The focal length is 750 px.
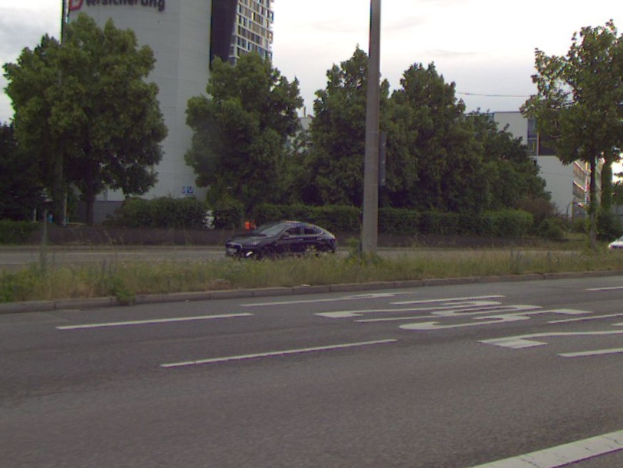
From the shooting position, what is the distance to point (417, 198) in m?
56.2

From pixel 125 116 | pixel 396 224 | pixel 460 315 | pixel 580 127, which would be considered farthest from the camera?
pixel 396 224

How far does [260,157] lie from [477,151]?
99.3 feet

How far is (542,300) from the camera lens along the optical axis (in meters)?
14.0

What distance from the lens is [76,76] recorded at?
117 ft

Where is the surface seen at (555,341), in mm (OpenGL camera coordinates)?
(2949, -1238, -9151)

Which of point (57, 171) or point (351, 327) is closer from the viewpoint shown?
point (351, 327)

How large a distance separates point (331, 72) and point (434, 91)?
30.0 ft

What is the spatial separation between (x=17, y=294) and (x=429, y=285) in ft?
30.8

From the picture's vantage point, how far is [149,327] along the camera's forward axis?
10.1 meters

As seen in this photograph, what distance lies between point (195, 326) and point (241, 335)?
1.17 m

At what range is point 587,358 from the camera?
7.93 m

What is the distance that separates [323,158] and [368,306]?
38.2m

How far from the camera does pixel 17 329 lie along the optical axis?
1000 centimetres

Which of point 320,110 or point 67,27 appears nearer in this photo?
point 67,27

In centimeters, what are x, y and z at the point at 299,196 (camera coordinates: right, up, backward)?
(-85, 253, -5292)

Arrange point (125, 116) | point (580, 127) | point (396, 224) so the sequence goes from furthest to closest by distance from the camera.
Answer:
point (396, 224) → point (125, 116) → point (580, 127)

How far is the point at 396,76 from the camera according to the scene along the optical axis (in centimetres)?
5895

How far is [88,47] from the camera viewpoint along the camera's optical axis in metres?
37.3

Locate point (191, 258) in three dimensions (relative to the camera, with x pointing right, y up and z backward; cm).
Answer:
(-271, -52, -1704)

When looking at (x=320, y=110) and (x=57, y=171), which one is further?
(x=320, y=110)

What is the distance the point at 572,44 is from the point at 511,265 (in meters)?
11.5

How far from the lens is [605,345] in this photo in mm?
8709
